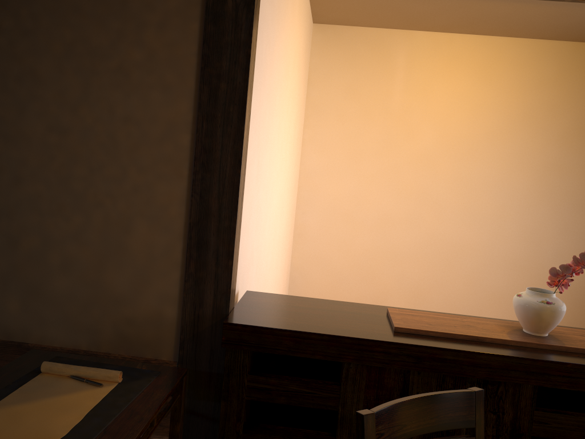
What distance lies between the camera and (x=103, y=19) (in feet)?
6.26

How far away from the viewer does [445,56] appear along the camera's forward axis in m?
5.21

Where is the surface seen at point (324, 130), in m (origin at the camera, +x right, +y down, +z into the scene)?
(0.34, -0.79, 5.37)

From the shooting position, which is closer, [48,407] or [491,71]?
[48,407]

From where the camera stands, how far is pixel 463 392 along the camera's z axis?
1447 mm

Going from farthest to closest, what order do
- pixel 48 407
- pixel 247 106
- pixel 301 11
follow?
pixel 301 11 → pixel 247 106 → pixel 48 407

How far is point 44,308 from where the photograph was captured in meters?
2.01

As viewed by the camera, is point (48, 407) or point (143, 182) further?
point (143, 182)

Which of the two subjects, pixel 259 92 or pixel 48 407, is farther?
pixel 259 92

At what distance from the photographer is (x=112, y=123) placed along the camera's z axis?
1.93 m

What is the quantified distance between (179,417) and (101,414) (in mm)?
417

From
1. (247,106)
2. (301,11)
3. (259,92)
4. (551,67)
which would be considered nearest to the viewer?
(247,106)

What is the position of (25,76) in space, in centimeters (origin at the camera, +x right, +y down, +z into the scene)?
(-103, -49, 195)

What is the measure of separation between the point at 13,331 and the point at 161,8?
1.39 metres

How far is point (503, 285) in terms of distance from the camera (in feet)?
17.4

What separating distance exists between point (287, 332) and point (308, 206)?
366 cm

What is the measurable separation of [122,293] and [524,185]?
4.50 metres

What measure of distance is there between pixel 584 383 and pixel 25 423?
176 cm

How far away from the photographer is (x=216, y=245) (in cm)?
191

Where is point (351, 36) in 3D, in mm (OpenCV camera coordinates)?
(616, -1756, 5280)

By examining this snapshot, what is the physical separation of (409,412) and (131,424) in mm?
782

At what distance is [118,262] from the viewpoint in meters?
1.97

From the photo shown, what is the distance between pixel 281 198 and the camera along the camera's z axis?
12.6 ft
